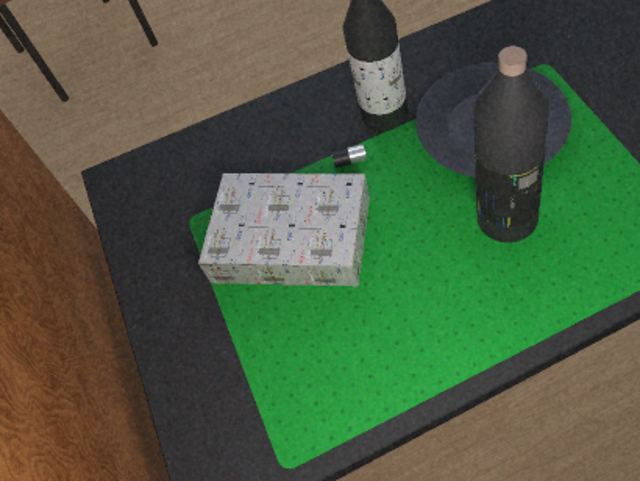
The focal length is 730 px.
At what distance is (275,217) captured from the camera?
102.5 centimetres

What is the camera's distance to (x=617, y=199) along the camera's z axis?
3.271 ft

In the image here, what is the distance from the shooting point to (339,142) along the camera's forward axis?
1153 mm

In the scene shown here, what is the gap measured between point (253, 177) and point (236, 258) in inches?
5.39

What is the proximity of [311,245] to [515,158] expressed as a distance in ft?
0.993

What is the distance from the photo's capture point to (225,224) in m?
1.035

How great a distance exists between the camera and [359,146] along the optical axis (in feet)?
3.630

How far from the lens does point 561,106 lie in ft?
3.559

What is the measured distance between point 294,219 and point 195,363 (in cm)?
23.0

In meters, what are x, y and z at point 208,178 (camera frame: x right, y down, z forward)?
(-0.173, -0.097, 1.163)

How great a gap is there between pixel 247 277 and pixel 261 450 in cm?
23.6

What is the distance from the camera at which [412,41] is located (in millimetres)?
1247

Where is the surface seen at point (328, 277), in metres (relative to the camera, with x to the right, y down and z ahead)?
(0.012, 0.049, 0.993)

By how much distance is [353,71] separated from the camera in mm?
1064

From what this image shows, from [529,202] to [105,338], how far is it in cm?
62.8

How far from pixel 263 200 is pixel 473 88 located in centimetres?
39.3

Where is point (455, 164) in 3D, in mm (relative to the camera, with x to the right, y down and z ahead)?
(200, -113, 1065)

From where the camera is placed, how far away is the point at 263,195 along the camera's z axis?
1.050 meters
